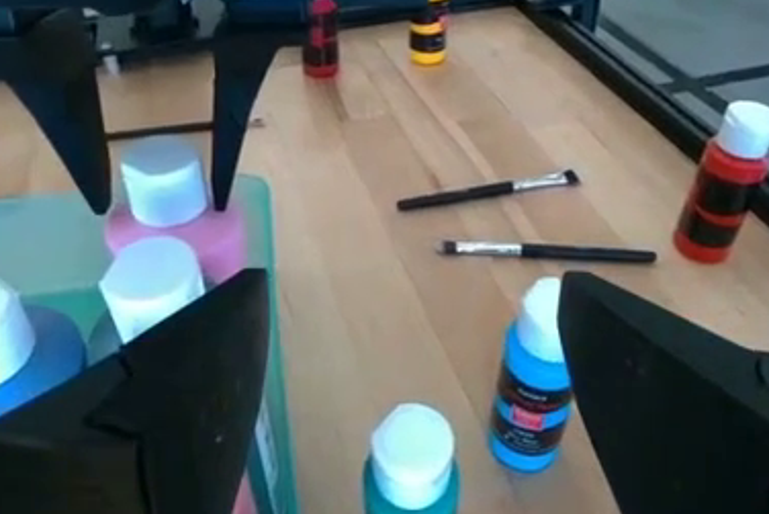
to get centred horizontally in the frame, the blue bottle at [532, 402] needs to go left.
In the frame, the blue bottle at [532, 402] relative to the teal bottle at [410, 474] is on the right.
